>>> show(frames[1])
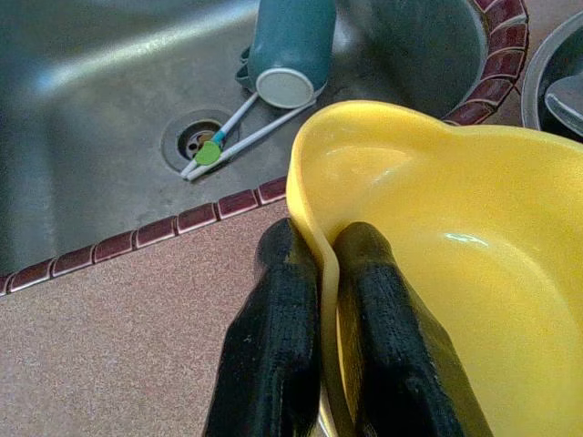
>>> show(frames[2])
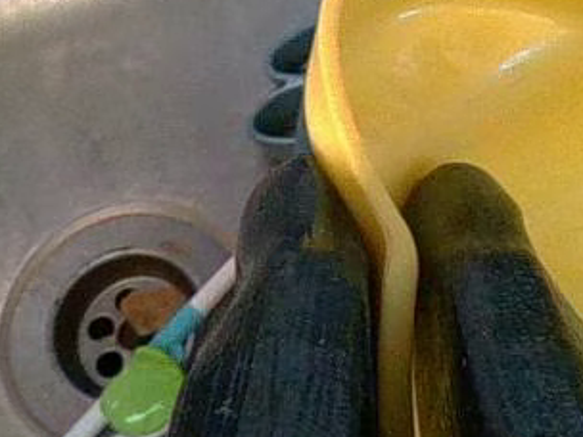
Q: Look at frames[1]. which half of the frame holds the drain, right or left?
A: Left.
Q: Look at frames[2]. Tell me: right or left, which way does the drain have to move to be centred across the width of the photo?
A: Right.
